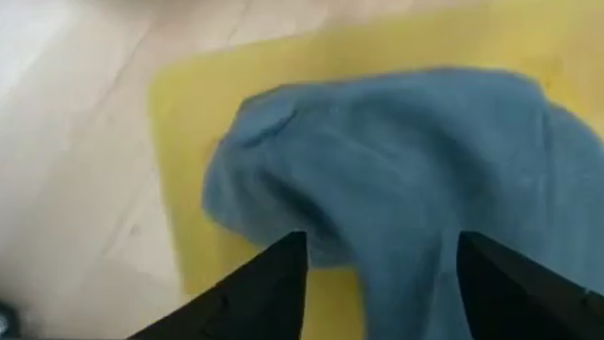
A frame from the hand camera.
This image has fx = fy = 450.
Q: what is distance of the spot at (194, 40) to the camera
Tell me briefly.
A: Around 11.0 inches.
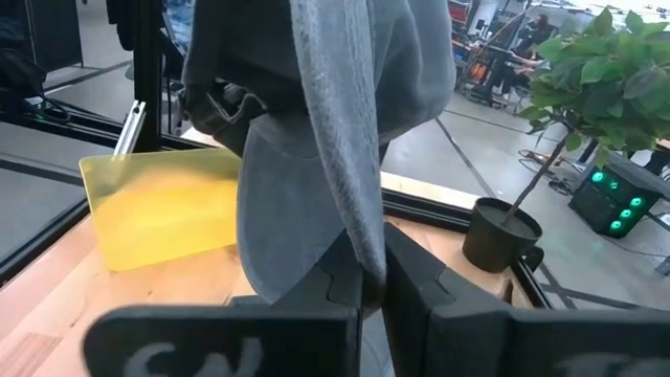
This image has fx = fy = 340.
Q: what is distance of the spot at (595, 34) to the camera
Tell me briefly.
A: Around 16.9 inches.
